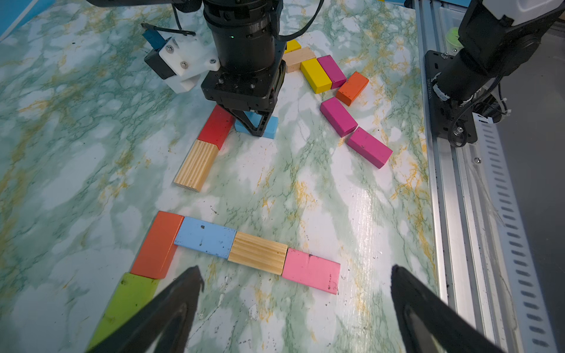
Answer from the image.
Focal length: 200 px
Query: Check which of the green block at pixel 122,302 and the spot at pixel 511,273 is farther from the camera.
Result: the spot at pixel 511,273
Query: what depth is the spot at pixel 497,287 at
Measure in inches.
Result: 9.3 inches
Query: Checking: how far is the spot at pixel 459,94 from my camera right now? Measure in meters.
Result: 0.328 meters
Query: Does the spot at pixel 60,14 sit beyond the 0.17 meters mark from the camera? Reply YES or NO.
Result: YES
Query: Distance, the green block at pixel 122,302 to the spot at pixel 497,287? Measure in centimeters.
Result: 40.6 centimeters
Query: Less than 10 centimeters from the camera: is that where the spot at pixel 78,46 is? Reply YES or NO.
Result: NO
